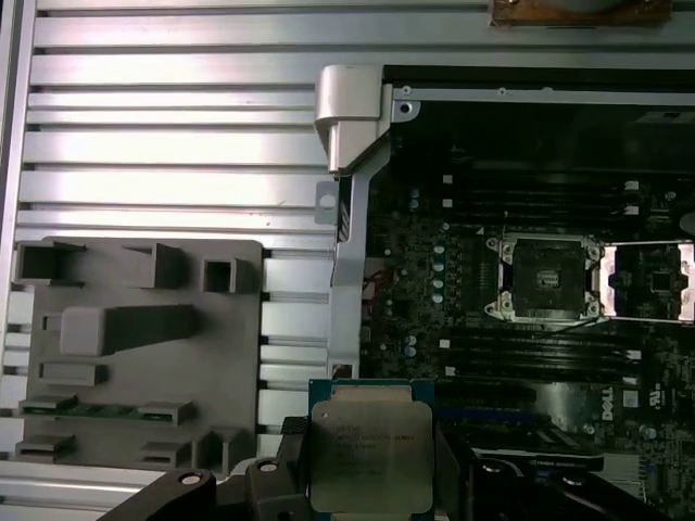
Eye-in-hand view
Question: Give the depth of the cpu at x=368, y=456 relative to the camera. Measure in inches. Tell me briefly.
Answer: Close to 5.9in.

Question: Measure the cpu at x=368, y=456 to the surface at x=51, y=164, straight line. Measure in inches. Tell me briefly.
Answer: It comes to 17.3in.

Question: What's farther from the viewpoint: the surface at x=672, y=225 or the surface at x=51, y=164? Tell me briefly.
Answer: That would be the surface at x=51, y=164.

